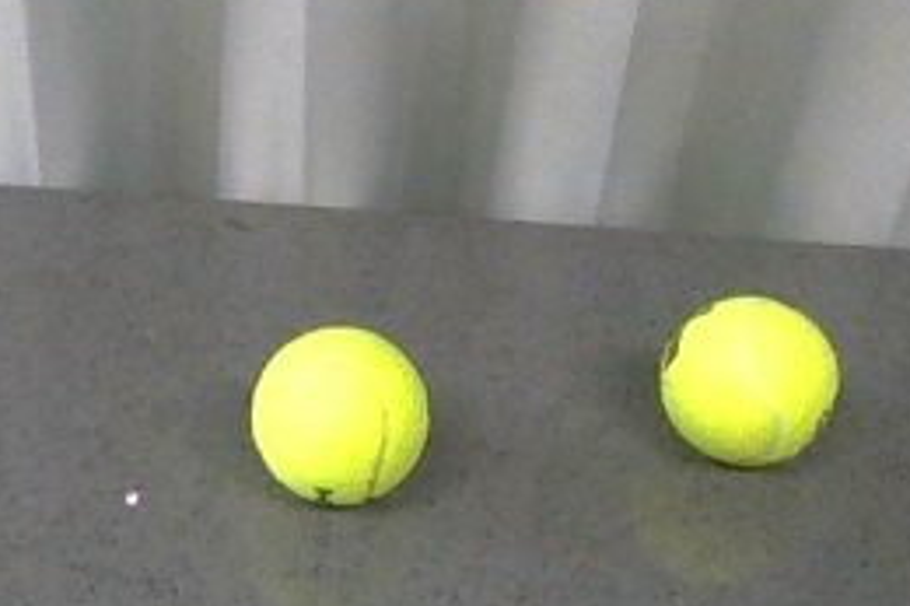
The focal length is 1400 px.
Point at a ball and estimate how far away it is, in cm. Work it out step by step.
Pixel: (337, 411)
Edges: (341, 327), (341, 506)
Size in the image = 506 − 327 = 179 px
True size ≈ 6.6 cm
Distance from the camera = focal length × true size ÷ size in the image = 1400 × 6.6 ÷ 179 = 51.6 cm
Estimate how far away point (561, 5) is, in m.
0.678
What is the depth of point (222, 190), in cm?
75.4
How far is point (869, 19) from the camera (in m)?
0.682
